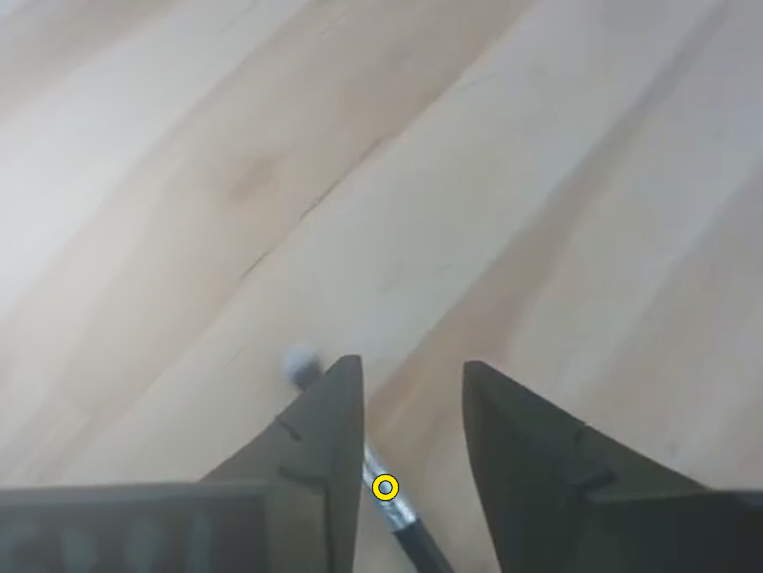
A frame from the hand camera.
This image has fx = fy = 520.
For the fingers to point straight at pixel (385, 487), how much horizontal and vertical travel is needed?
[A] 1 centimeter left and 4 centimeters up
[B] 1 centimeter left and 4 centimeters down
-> [B]
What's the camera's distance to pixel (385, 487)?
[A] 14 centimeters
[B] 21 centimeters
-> [A]
